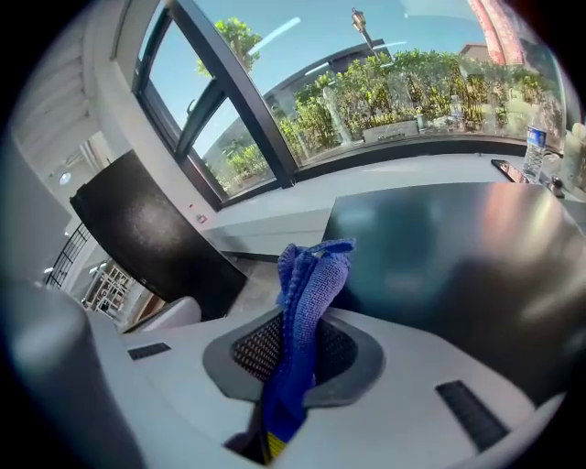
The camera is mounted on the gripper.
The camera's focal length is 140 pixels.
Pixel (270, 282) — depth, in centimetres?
85.0
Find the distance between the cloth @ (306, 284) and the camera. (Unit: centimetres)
9.0
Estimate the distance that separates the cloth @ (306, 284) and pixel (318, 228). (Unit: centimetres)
42.7
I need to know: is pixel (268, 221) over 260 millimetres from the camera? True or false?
true
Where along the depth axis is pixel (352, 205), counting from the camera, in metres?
0.209
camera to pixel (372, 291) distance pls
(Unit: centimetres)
11.4
